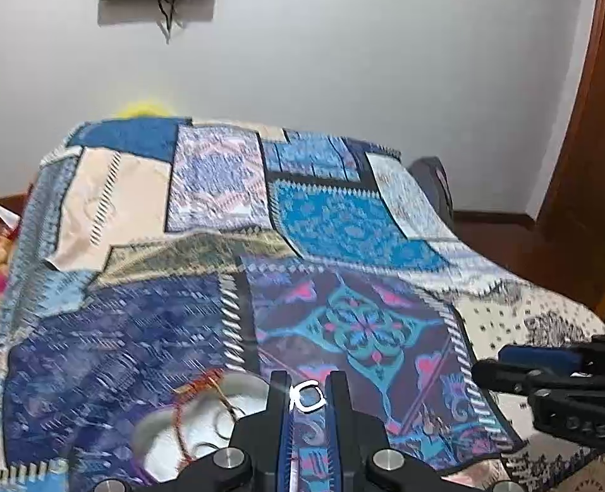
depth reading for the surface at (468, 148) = 69.5 in.
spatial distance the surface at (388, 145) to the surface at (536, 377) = 63.7 in.
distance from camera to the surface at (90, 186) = 21.3 in.
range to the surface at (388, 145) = 65.2 in.
